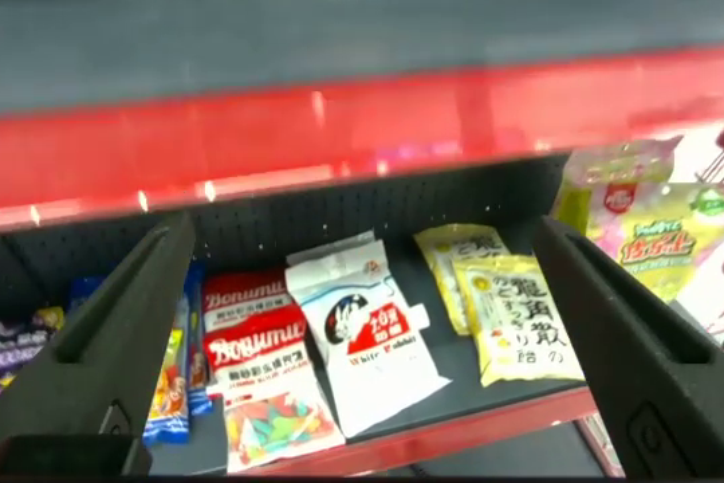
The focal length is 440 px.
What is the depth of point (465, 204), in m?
0.692
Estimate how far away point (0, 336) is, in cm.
57.0
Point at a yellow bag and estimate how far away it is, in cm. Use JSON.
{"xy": [510, 307], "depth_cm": 58.6}
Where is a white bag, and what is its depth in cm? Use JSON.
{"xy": [354, 328], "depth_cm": 54.3}
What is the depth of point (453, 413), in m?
0.515
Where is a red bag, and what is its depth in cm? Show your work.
Position in the image: (260, 362)
Endpoints: (250, 317), (286, 457)
Size in pixels = √((286 - 250)² + (457 - 317)²) = 145 px
Physical size ≈ 16.8 cm
Distance from the camera = focal length · physical size / size in pixels = 440 · 16.8 / 145 = 51.0 cm
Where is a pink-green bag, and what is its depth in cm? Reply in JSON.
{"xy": [656, 222], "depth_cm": 50.8}
